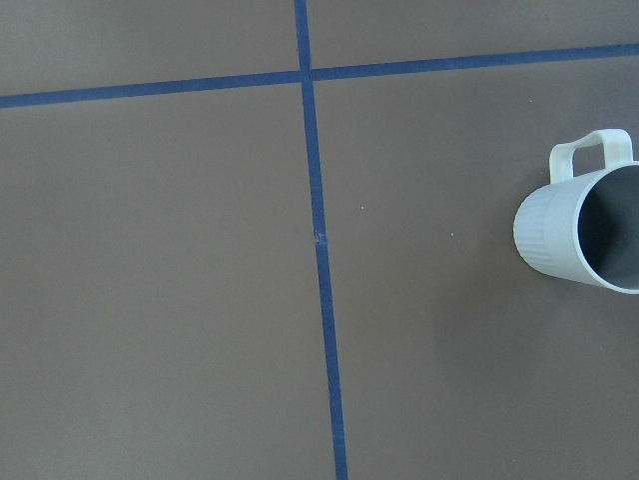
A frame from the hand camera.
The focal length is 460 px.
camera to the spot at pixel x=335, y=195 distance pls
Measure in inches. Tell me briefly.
15.2 inches or so.

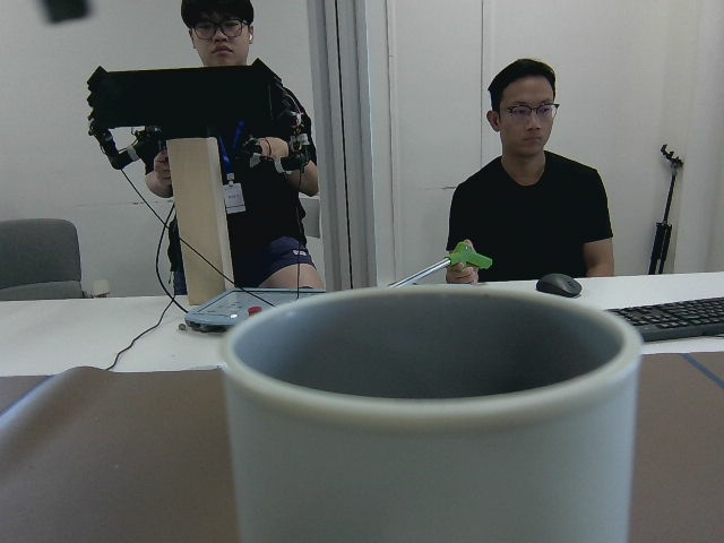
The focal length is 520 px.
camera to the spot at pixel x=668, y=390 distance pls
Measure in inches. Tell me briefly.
22.2 inches or so.

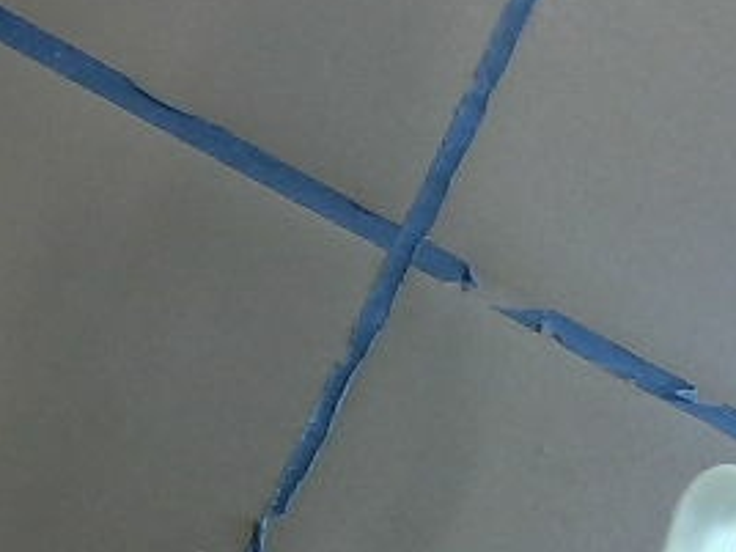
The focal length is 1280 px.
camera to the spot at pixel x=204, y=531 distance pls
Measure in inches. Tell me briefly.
16.7 inches or so.

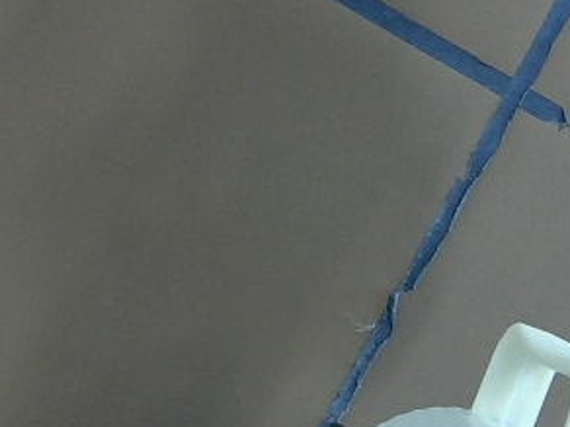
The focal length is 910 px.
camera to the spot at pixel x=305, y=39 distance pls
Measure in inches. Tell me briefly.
15.7 inches or so.

